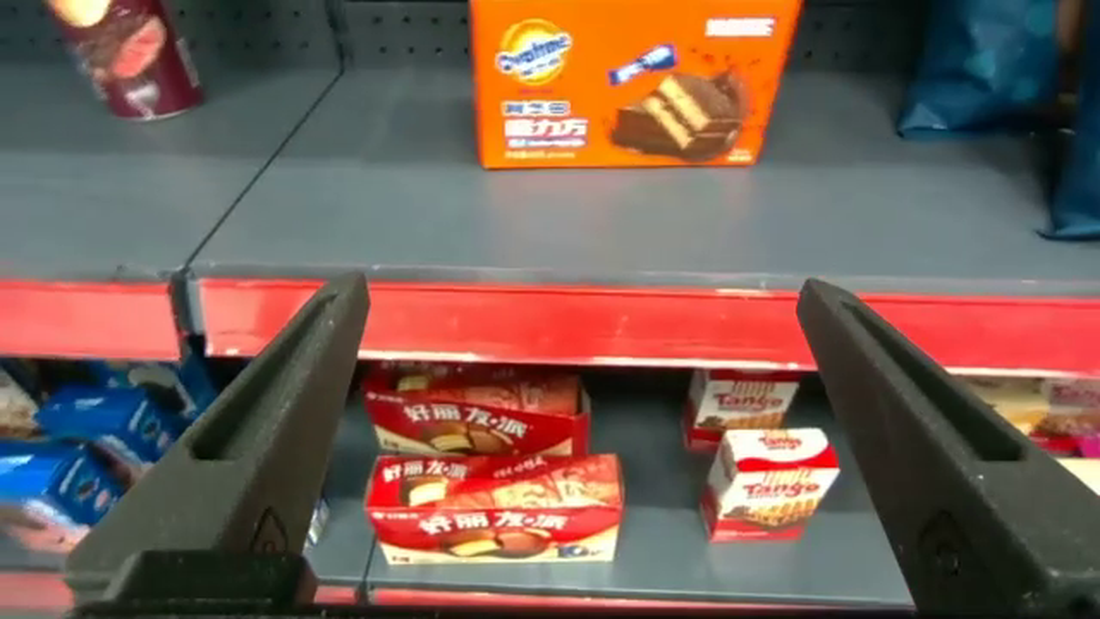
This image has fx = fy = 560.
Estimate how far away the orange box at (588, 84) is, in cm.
32.5
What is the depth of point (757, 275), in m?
0.28
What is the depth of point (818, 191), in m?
0.34
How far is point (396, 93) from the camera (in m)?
0.44
